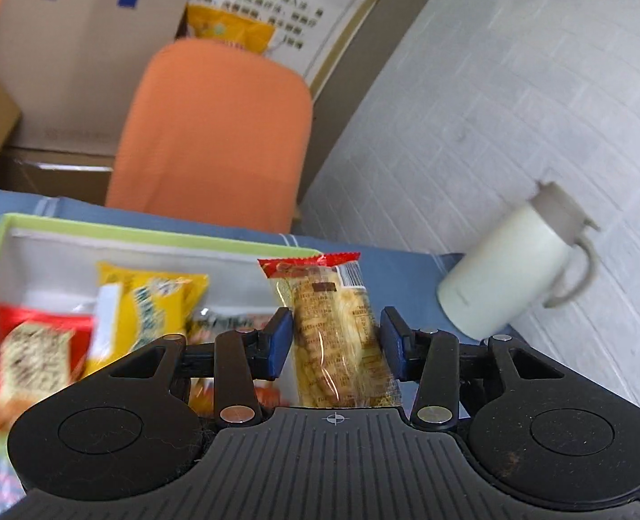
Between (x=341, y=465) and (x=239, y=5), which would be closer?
(x=341, y=465)

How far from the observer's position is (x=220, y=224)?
2.160 feet

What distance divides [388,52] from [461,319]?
2.661 ft

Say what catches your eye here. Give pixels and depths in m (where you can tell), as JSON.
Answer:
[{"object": "yellow packet", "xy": [153, 302], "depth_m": 0.219}, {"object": "white lidded mug", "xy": [504, 280], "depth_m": 0.424}, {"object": "red packet", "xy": [37, 352]}, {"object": "green-rimmed box", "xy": [153, 237], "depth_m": 0.233}]

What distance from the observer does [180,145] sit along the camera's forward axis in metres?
0.54

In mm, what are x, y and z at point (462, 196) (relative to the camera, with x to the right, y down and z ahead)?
(296, -130, 644)

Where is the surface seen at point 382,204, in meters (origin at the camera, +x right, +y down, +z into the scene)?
(0.163, -0.142, 0.852)

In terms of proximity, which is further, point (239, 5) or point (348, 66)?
point (348, 66)

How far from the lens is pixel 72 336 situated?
17.3 cm

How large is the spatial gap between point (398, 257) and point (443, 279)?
86 millimetres

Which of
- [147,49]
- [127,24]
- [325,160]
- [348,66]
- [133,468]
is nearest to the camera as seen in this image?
[133,468]

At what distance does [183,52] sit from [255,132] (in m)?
0.21

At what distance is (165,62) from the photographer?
0.45m

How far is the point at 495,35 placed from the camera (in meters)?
0.56

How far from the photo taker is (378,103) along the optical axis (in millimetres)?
902

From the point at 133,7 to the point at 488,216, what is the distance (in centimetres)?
80.5

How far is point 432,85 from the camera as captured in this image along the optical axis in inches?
28.47

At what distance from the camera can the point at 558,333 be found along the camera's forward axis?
1.468ft
